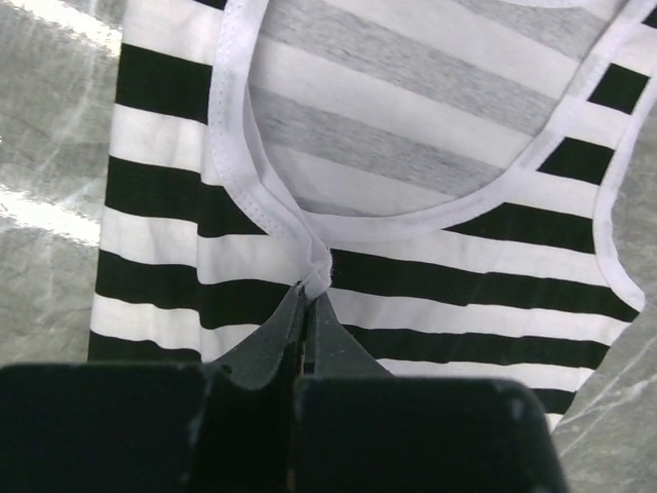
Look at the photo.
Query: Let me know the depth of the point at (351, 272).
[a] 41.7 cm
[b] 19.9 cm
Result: b
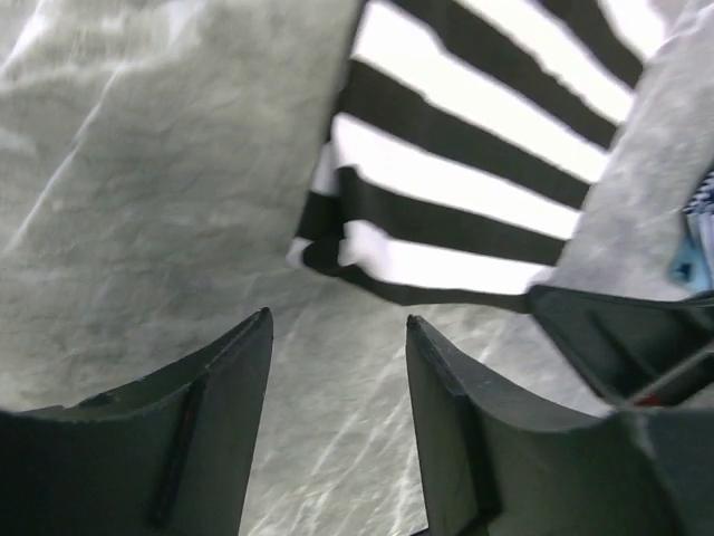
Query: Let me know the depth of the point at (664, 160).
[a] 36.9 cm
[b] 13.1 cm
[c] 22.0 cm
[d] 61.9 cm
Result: a
